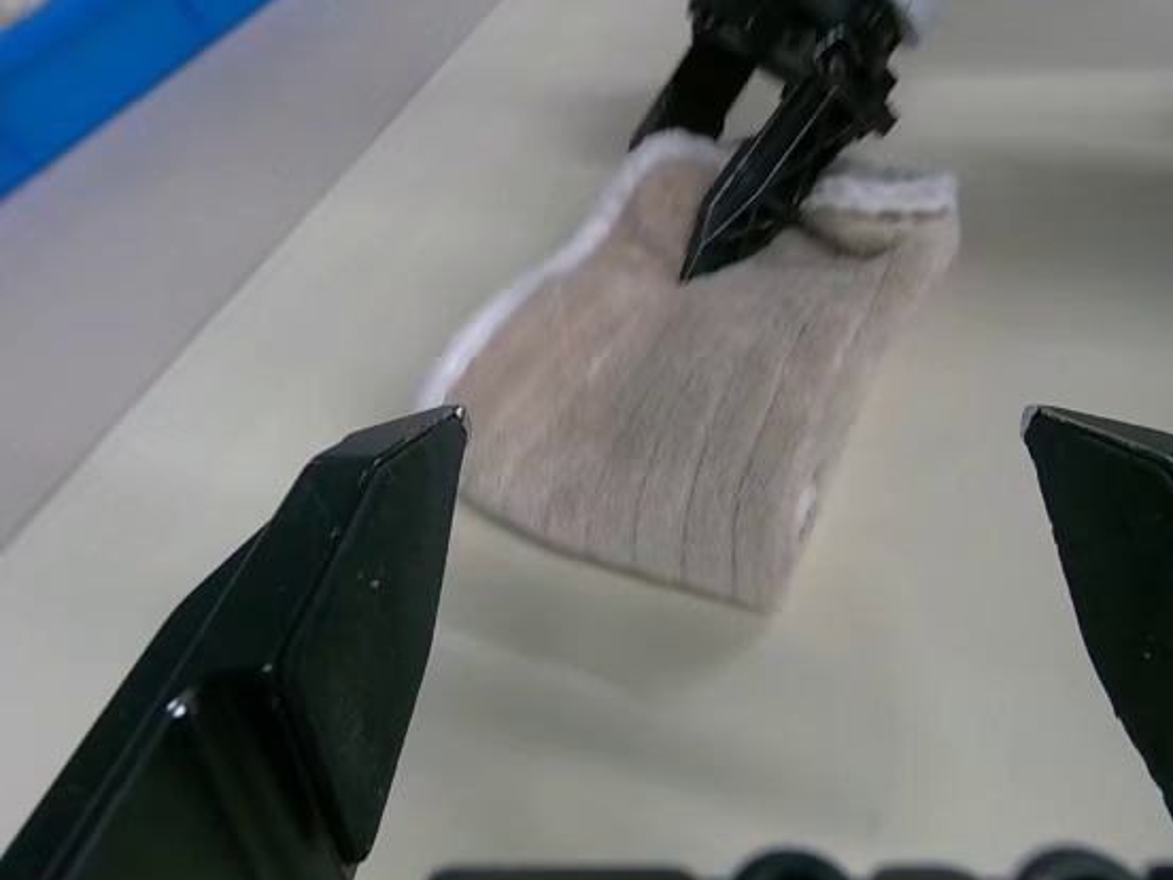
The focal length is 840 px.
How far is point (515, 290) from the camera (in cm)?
26.2
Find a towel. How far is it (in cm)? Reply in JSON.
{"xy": [664, 421], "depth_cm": 23.9}
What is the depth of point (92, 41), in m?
0.402
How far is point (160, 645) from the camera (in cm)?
6.1
